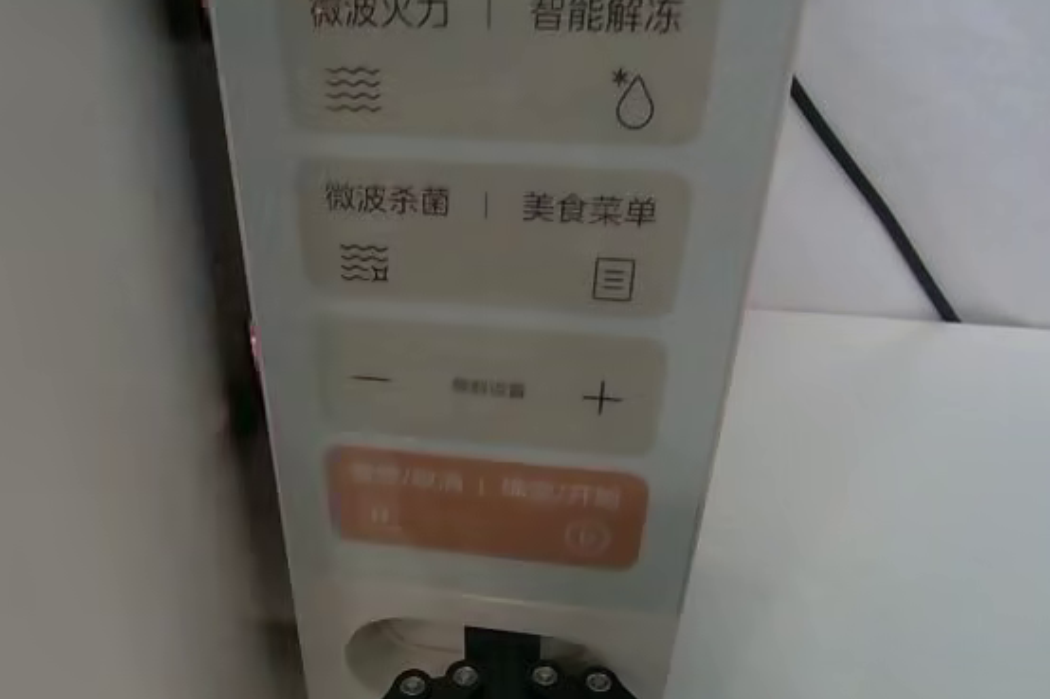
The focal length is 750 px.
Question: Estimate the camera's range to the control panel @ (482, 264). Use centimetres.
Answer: The camera is 11.3 centimetres from the control panel @ (482, 264).

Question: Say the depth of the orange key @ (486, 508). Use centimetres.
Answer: 13.6 centimetres from the camera.

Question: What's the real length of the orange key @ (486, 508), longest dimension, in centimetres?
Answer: Estimated 5.8 centimetres.

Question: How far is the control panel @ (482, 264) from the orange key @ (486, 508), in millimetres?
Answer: That's roughly 48 millimetres.

